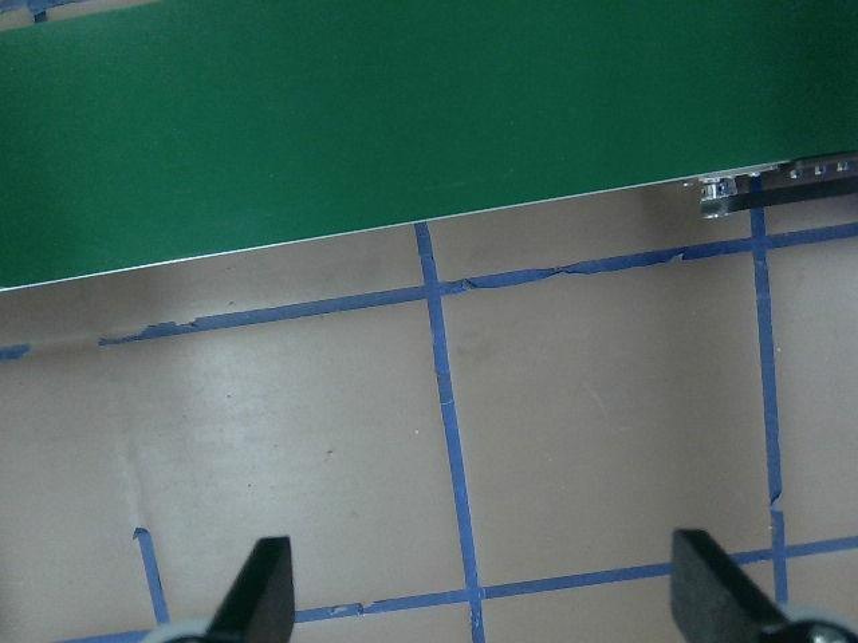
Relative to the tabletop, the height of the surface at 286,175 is 72 mm.
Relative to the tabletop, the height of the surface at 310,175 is 73 mm.
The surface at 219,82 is 70 mm above the tabletop.
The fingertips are 301 mm off the tabletop.
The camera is 451 mm above the tabletop.
